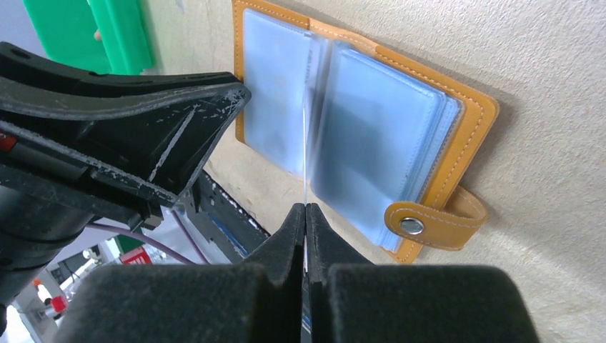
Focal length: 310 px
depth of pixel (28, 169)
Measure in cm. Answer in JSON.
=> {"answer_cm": 13.8}
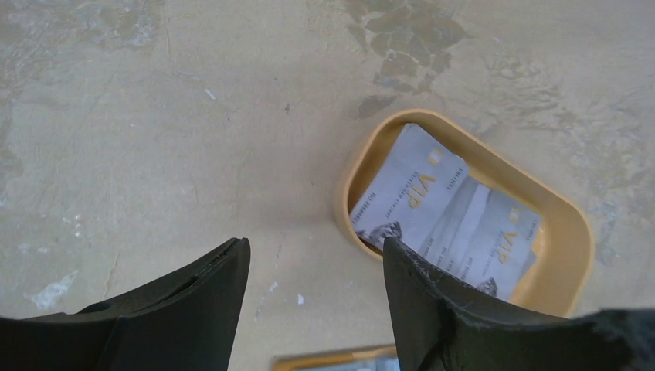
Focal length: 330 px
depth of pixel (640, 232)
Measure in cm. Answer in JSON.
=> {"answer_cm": 30.2}
